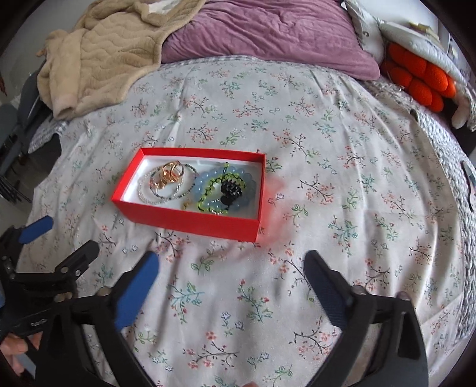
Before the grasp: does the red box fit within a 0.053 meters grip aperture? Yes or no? no
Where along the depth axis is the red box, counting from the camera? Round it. It's about 0.19 meters away.
